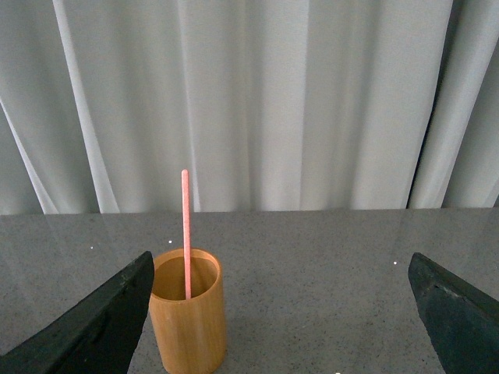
Considering only the image's vertical axis, the way the holder at (188, 322) lies from the chopstick at (186, 233) is down.
Horizontal direction the chopstick at (186, 233) must be moved in the image to align with the gripper: right.
The gripper backs away from the holder at (188, 322) by moving to the right.
